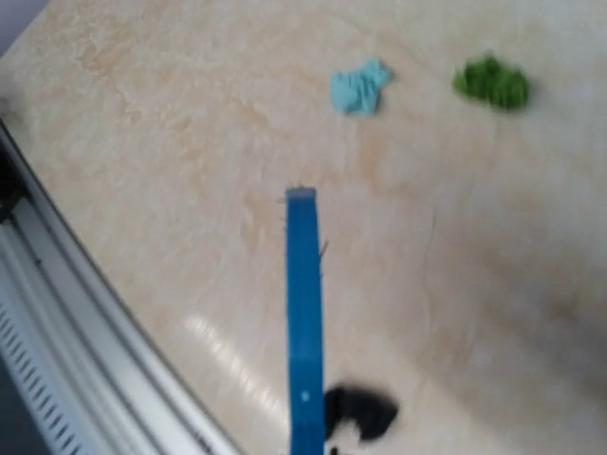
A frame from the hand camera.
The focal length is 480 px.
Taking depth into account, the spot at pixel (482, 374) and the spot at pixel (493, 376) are 0.7 centimeters apart.
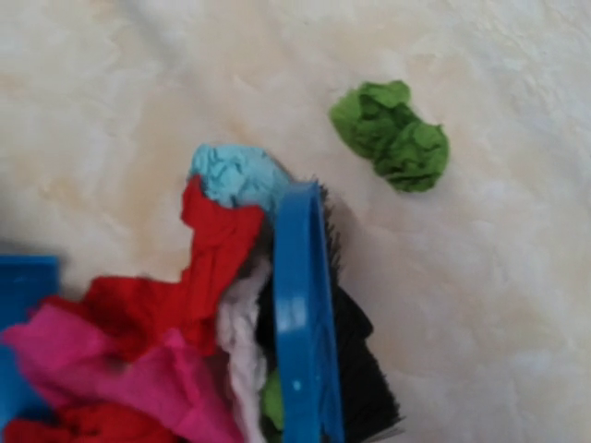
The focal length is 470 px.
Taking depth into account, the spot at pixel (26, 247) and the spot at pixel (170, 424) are 8.4 centimeters apart.
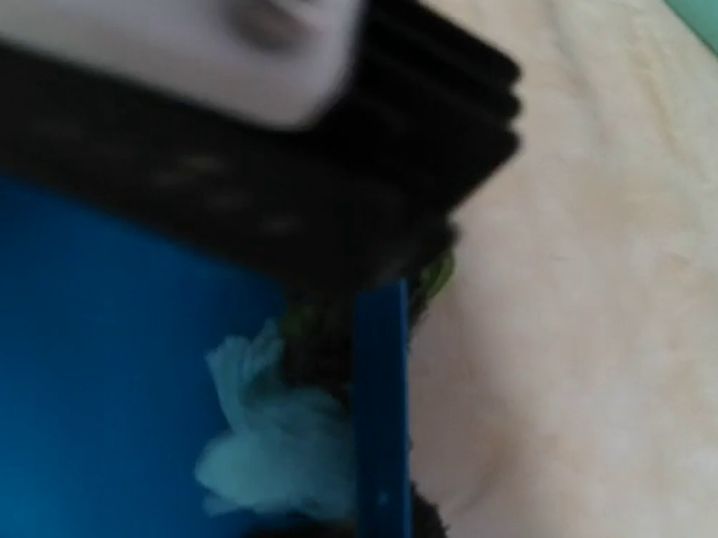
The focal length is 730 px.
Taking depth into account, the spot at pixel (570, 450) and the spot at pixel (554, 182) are 8.8 centimeters apart.
